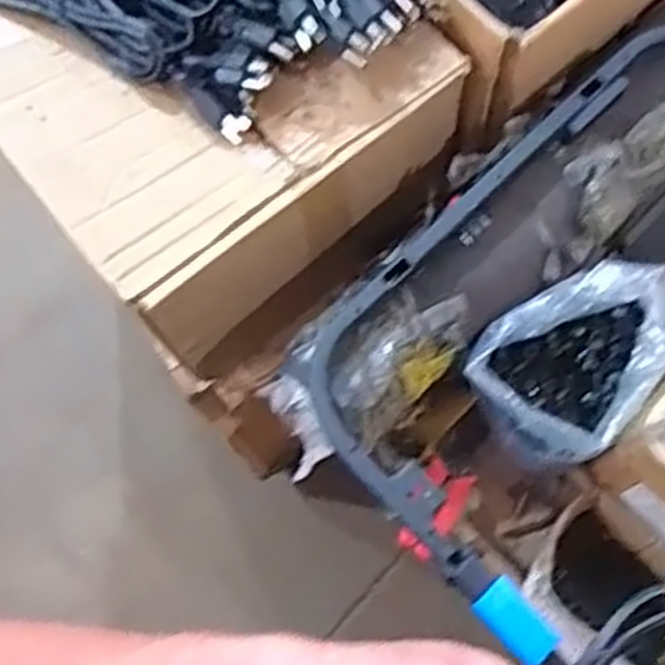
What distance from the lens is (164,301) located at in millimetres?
651

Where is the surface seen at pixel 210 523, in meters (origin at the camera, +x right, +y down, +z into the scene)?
(-0.193, 0.306, 1.442)

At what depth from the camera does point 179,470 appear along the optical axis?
147.3 centimetres

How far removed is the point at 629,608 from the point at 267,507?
1.023m

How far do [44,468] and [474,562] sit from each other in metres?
1.115

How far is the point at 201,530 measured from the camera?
4.736ft

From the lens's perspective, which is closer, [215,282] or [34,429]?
[215,282]

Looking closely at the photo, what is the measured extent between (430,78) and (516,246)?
0.158 meters

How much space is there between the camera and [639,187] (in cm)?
74.9

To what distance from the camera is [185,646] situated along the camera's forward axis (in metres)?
0.468

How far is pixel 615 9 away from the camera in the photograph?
0.739 m

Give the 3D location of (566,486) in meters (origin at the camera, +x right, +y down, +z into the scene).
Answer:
(0.236, 0.153, 0.848)

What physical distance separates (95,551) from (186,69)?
983 mm

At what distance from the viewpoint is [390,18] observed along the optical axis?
64.8cm

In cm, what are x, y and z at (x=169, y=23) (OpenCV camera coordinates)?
(-13.5, -26.1, 70.9)

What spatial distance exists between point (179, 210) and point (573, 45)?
0.380 meters

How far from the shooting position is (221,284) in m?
0.692

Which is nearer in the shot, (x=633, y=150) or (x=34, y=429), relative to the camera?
(x=633, y=150)

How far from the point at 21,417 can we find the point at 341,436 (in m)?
1.110

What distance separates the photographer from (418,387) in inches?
28.06

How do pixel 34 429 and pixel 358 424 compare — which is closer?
pixel 358 424
